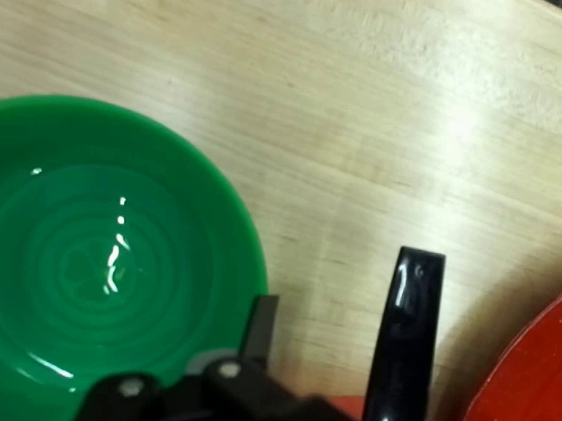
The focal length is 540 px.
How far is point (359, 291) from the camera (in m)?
0.241
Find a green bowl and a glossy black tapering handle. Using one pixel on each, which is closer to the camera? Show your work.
Green bowl: pixel (65, 261), depth ≈ 20.1 cm
Glossy black tapering handle: pixel (403, 362), depth ≈ 17.1 cm
Compare the depths: 17.1 < 20.1
Answer: glossy black tapering handle
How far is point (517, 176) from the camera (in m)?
0.246
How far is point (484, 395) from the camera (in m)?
0.231
